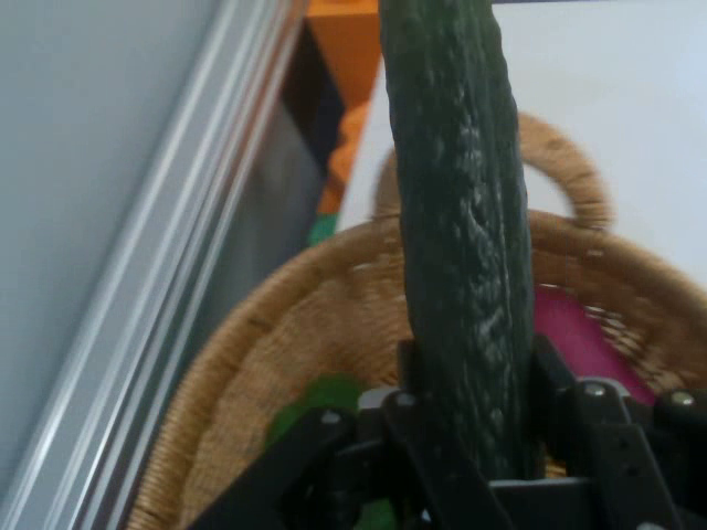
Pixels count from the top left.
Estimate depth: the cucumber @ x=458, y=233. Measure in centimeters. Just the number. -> 15.1
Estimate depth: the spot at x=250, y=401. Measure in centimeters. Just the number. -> 33.4
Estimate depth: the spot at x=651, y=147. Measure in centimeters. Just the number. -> 39.0
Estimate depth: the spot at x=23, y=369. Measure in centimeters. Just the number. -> 41.3
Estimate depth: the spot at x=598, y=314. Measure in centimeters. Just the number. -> 31.5
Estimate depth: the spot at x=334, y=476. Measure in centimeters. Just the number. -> 12.7
